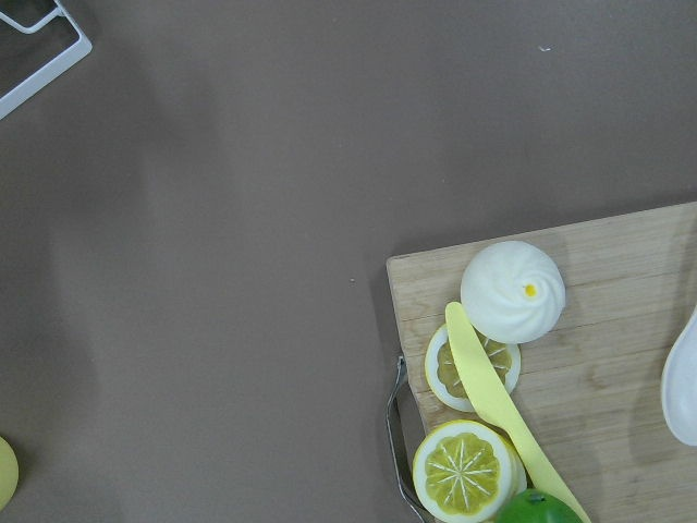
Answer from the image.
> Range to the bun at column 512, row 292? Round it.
About 28 cm
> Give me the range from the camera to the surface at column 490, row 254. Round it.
About 29 cm
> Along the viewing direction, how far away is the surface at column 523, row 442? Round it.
About 30 cm
